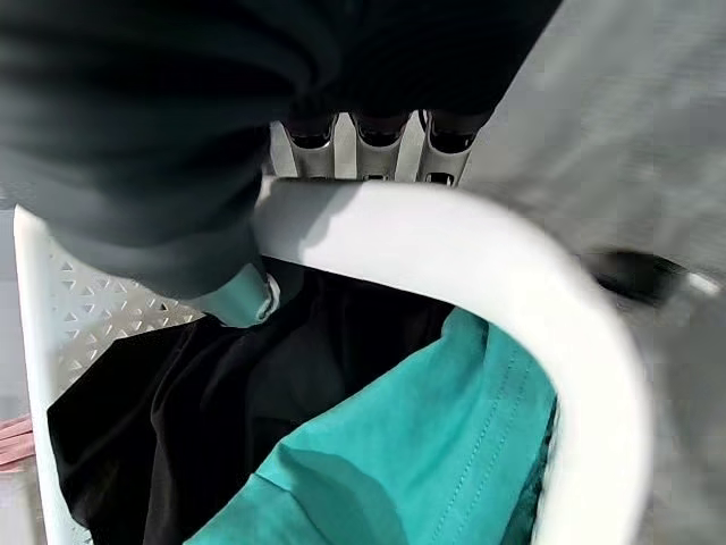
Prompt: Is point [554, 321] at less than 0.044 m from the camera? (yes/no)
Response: No

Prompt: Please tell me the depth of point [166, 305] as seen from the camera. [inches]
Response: 8.6 in

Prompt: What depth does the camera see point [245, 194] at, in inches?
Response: 2.6 in

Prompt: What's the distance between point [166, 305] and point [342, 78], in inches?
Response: 7.7 in

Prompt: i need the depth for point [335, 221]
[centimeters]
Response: 8.4 cm

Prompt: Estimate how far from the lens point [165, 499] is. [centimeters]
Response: 14.9 cm

